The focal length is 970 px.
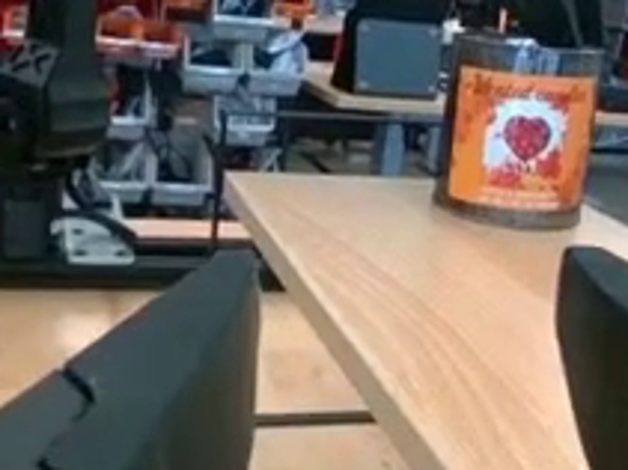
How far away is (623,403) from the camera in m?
0.091

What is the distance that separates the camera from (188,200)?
2453 millimetres

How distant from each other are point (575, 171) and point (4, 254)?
442 millimetres

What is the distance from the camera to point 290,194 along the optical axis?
0.489 metres

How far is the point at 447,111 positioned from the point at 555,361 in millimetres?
197

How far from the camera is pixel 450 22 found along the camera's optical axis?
278.1cm

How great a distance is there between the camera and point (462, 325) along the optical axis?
343 millimetres

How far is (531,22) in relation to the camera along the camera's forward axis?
48.9 centimetres

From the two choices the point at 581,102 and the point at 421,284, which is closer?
the point at 421,284

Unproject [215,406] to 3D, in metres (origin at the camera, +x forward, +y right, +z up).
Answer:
(0.084, -0.008, -0.014)

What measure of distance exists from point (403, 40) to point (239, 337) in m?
2.356

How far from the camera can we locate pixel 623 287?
0.094 meters

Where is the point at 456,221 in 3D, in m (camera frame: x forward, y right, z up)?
(0.471, 0.069, 0.008)

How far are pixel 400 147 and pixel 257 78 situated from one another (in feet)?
2.017

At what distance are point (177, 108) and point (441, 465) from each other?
2255mm

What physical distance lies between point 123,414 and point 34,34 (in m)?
0.661

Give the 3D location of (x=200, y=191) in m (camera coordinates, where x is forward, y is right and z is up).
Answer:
(2.455, -0.287, 0.115)

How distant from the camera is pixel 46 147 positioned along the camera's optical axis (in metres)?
0.694

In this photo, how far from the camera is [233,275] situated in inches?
3.85
